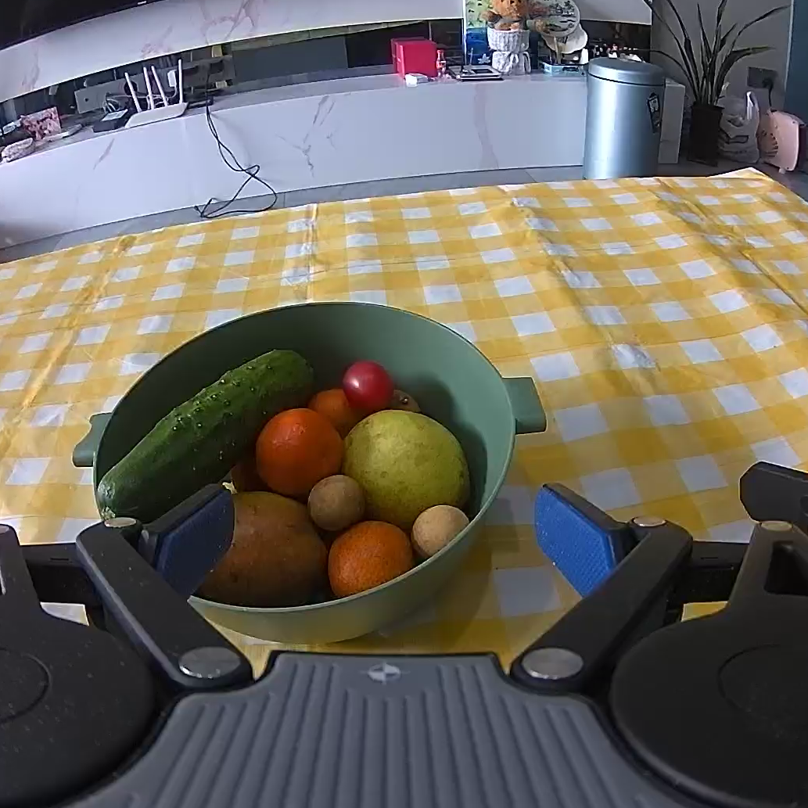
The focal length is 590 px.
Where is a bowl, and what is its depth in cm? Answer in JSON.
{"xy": [456, 384], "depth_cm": 31.0}
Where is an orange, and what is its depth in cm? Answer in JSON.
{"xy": [299, 447], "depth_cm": 26.8}
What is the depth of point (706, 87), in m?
1.780
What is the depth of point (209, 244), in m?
0.606
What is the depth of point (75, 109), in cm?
178.1
